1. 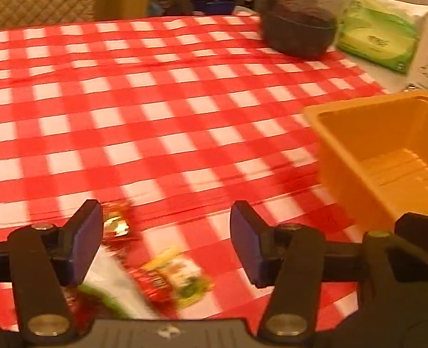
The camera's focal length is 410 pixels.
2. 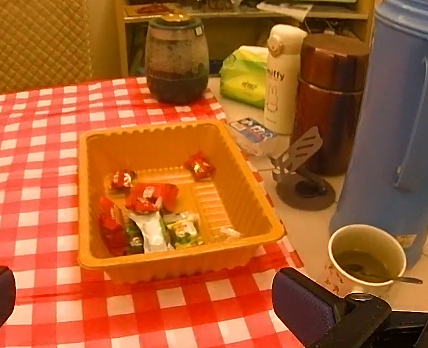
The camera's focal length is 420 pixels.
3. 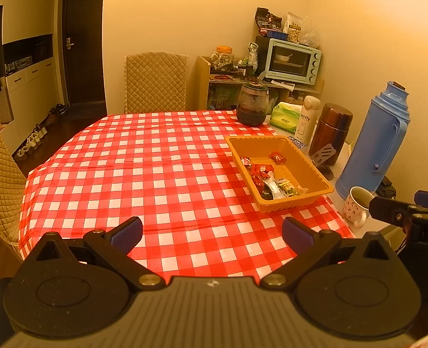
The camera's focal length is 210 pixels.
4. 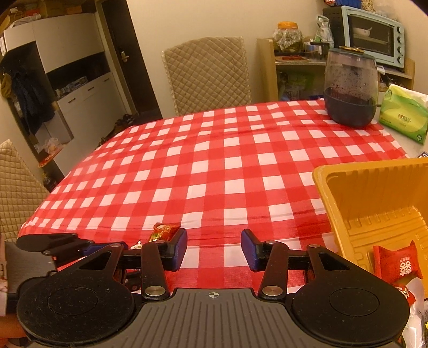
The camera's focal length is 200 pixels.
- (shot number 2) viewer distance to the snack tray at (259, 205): 488 mm
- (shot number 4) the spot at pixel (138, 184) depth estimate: 328 mm
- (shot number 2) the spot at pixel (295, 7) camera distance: 1382 mm
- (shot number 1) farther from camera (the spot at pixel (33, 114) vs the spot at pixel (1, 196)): the spot at pixel (33, 114)
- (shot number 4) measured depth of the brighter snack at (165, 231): 223 mm
